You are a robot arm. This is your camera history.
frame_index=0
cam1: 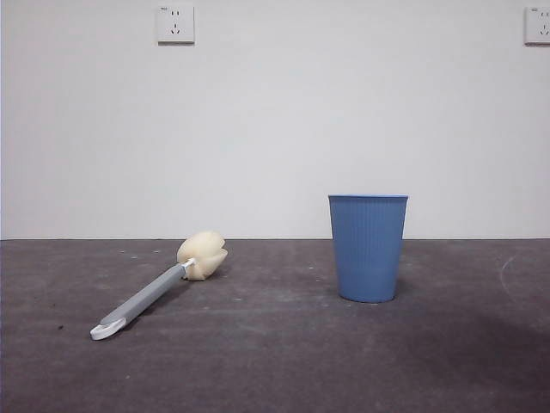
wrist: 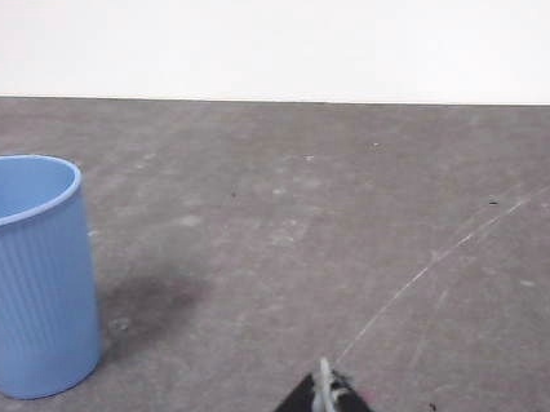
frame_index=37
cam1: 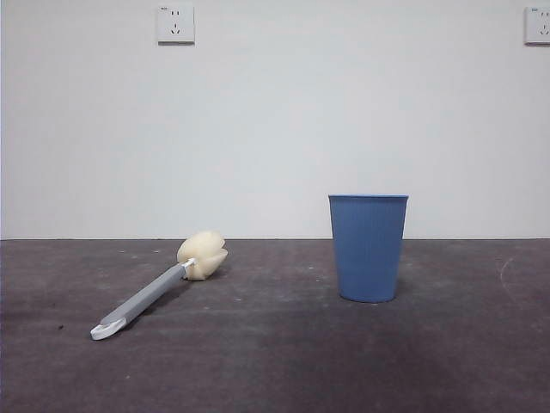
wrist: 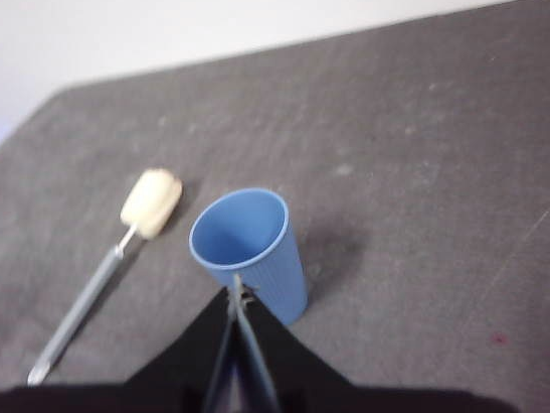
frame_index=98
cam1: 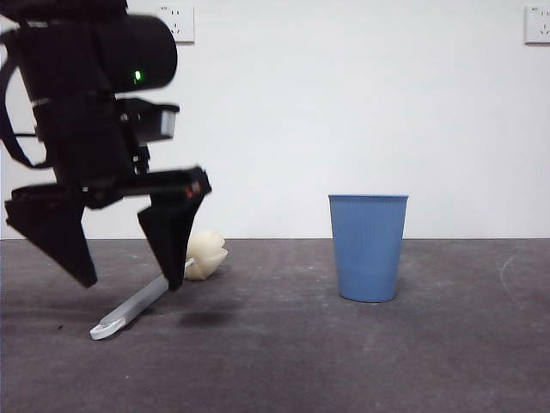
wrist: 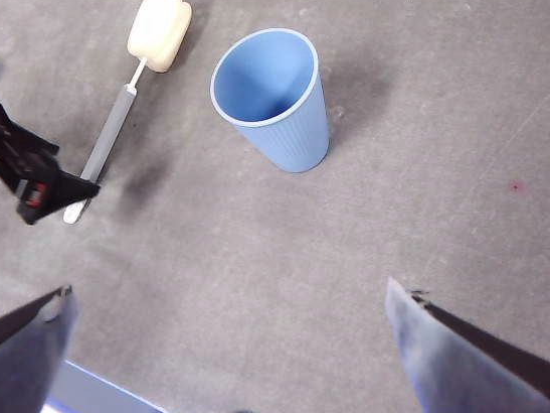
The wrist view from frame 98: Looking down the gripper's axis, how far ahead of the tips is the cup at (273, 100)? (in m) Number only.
0.301
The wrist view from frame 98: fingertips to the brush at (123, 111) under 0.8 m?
yes
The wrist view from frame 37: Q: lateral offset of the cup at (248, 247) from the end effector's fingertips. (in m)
0.012 right
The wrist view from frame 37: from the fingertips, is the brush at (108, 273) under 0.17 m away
no
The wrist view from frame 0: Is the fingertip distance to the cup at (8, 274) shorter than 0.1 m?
no
